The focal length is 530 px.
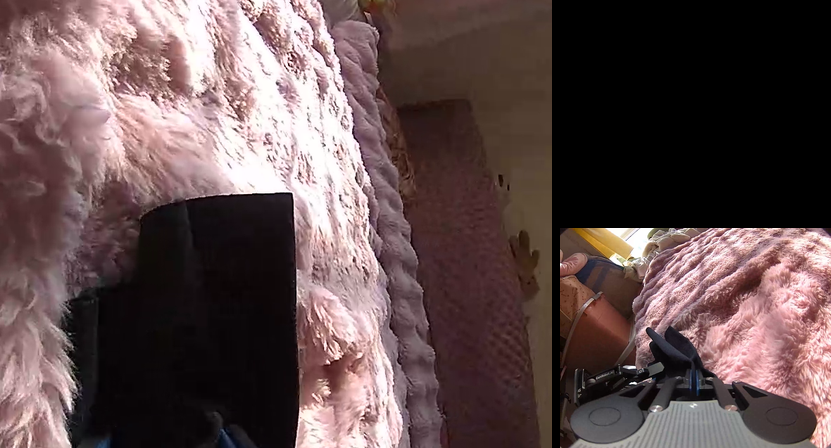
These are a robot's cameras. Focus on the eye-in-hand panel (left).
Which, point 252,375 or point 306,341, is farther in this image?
point 306,341

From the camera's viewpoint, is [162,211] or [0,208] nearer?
[0,208]

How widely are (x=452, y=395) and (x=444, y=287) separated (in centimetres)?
43.2

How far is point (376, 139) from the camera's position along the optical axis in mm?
1144

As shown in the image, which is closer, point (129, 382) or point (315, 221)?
point (129, 382)

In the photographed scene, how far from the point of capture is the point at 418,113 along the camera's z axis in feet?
7.548

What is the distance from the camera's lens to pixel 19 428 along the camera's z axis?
0.092 metres

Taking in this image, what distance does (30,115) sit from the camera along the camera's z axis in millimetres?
114

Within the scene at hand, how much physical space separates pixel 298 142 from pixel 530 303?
224.3 cm

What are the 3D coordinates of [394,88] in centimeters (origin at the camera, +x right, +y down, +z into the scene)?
(48.9, -55.3, 205.7)

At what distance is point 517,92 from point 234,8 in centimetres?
241.5

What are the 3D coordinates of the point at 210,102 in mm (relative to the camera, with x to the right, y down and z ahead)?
(-28, -55, 235)

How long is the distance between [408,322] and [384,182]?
295 millimetres

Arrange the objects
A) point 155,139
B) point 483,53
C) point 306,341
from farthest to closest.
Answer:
point 483,53 → point 306,341 → point 155,139

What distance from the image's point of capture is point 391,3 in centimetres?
158.1

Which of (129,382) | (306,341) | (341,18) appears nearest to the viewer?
(129,382)

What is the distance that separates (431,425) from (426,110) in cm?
167.6

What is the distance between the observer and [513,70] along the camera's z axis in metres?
2.033

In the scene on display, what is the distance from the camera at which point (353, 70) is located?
1256mm

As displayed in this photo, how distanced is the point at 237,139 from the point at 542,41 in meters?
2.011

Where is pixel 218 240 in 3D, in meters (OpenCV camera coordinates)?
(-0.017, 0.005, 0.161)

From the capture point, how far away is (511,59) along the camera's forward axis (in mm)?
1942

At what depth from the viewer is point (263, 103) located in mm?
292
